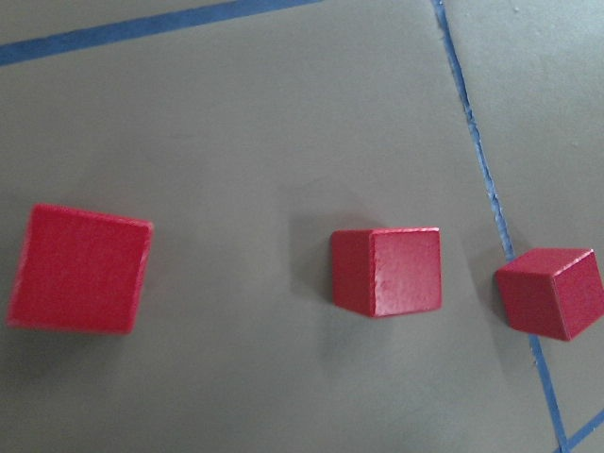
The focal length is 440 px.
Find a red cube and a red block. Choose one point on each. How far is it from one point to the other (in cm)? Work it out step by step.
Red cube: at (550, 288), depth ≈ 30.1 cm
Red block: at (82, 264), depth ≈ 19.9 cm
Difference in the image plane ≈ 27.1 cm
Depth difference = 30.1 - 19.9 = 10.2 cm
Total distance = √(difference in the image plane² + depth difference²) = √(27.1² + 10.2²) = 29.0 cm
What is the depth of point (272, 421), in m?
0.274
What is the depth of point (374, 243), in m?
0.246
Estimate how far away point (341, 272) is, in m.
0.277
